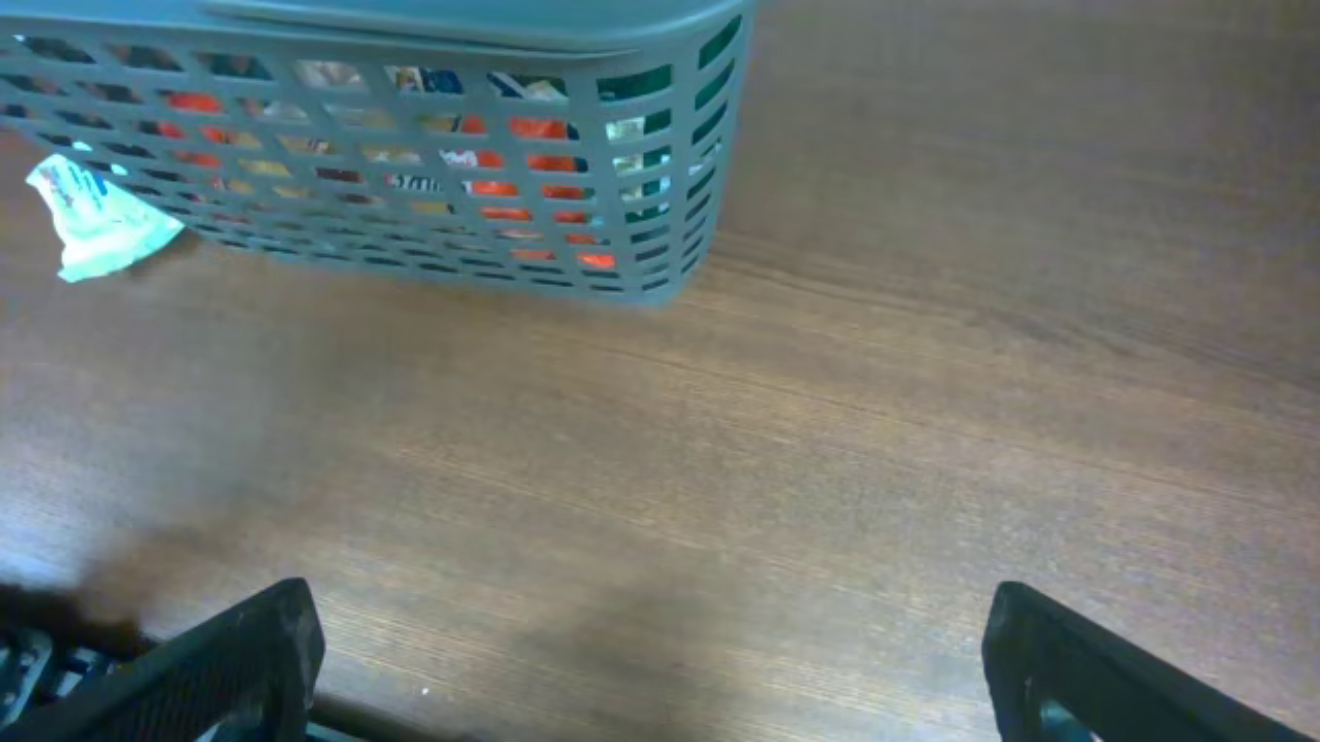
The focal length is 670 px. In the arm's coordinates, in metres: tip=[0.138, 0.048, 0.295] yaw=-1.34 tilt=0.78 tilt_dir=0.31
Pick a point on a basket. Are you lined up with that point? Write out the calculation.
Basket: pixel (450, 141)
Where the gripper would land if lowered vertically: (693, 610)
Error right in the picture ≈ -0.090 m
Error up in the picture ≈ 0.171 m
Picture right, in the arm's axes = (cos(yaw), sin(yaw)) = (cos(-1.34), sin(-1.34)) = (0.229, -0.973)
Picture up, in the arm's axes = (-sin(yaw), cos(yaw)) = (0.973, 0.229)
Move = error right × picture right + error up × picture up = -0.090 × (0.229, -0.973) + 0.171 × (0.973, 0.229) = (0.146, 0.127) m
Goal = tip + move = (0.138, 0.048) + (0.146, 0.127) = (0.284, 0.175) m
Length of the move = √(0.146² + 0.127²) = 0.194 m
Lined up (within 0.02 m)? 0.194 ≥ 0.02, so no
